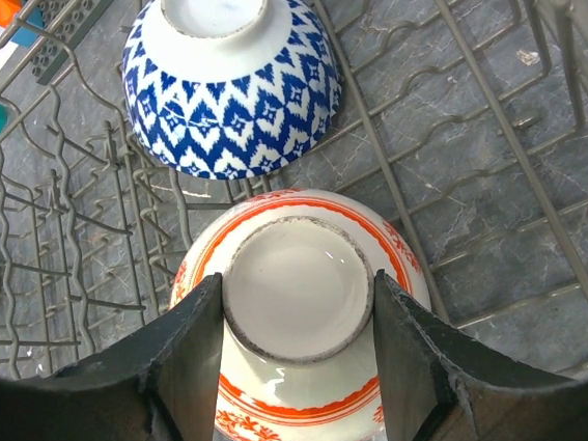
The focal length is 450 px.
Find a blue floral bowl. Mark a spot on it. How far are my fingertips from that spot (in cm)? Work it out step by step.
Where the fingertips would meet: at (301, 284), depth ≈ 15.0 cm
Blue floral bowl: at (229, 72), depth ≈ 19.2 cm
Forward = object depth - fingertip depth = 19.2 - 15.0 = 4.2 cm
Right of the fingertips ≈ -3.1 cm
Down from the fingertips ≈ -8.6 cm
Distance = √(forward² + right² + down²) = √(4.2² + (-3.1)² + (-8.6)²) = 10.1 cm
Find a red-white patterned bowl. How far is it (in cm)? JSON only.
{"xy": [297, 409], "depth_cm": 14.7}
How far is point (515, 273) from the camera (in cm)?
19.0
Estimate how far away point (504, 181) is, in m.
0.20
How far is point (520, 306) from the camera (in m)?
0.18
